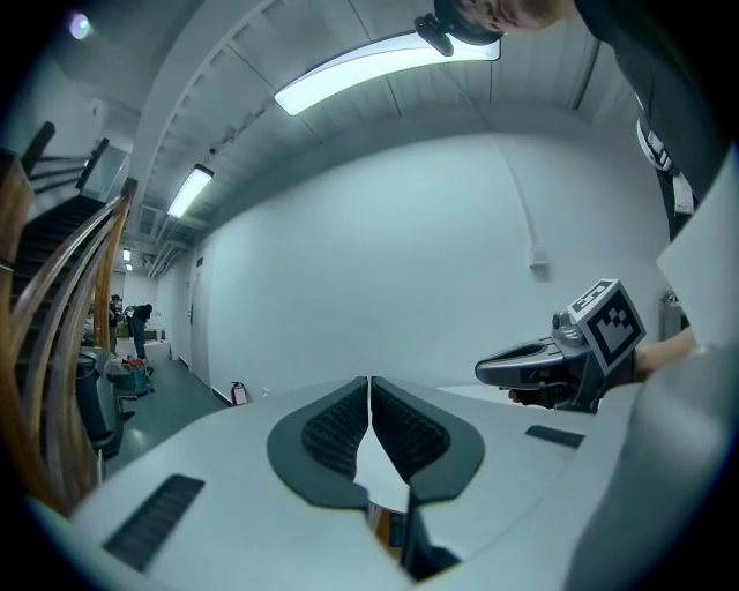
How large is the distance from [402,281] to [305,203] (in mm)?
997

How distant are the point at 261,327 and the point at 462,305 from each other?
4.691ft

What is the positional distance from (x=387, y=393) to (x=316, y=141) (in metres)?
1.972

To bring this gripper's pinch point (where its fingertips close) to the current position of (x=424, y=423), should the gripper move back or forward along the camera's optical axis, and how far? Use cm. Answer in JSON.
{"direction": "back", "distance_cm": 5.1}

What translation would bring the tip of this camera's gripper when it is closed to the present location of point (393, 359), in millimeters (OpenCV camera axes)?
(123, 307, 752)

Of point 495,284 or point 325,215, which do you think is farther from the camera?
point 325,215

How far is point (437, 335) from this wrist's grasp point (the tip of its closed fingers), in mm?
778

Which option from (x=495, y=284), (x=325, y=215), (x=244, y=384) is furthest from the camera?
(x=244, y=384)

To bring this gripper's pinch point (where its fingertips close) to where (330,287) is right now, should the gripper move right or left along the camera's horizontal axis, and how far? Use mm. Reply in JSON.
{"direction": "left", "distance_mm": 235}

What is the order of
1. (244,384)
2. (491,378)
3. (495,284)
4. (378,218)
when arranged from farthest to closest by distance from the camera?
(244,384)
(378,218)
(495,284)
(491,378)

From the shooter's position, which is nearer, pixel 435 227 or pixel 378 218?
pixel 435 227

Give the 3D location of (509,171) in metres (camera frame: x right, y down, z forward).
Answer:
(0.812, -0.679, 0.720)

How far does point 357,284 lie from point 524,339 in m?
0.903

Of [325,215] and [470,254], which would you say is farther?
[325,215]

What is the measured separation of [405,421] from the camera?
70 millimetres

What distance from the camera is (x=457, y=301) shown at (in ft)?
2.556

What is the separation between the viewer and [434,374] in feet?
2.536

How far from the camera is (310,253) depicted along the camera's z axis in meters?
1.168

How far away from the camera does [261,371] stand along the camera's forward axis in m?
1.242

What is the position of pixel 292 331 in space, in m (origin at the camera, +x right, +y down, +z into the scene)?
(-0.520, 0.292, 1.143)

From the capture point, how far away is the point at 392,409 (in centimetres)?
8.2

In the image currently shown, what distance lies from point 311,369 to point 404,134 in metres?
1.765

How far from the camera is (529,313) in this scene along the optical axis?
2.101 feet

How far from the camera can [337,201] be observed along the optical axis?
1137 millimetres

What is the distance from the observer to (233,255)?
1.631 metres

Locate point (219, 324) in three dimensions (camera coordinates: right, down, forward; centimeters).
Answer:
(-165.6, 39.5, 160.5)

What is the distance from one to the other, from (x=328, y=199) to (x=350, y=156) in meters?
0.404
